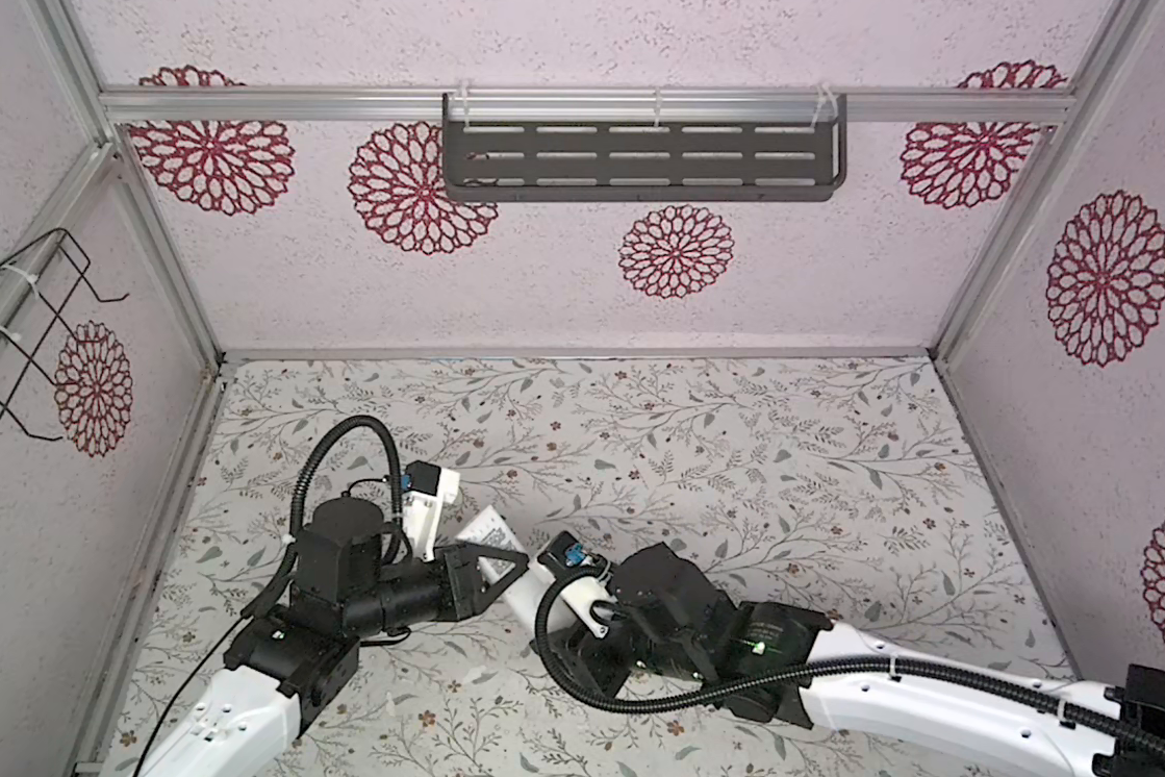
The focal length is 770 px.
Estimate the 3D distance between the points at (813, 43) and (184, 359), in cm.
100.1
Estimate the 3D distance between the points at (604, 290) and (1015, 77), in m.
0.583
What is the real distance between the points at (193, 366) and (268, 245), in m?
0.269
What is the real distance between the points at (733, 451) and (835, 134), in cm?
43.7
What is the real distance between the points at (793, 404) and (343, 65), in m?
0.776
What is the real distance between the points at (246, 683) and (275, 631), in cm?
5.1
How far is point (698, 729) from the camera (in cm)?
86.7
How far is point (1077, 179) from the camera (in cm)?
98.8
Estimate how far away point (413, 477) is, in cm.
71.4
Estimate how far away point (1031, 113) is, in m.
0.959
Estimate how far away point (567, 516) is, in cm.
104.7
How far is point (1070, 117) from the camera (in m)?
0.952
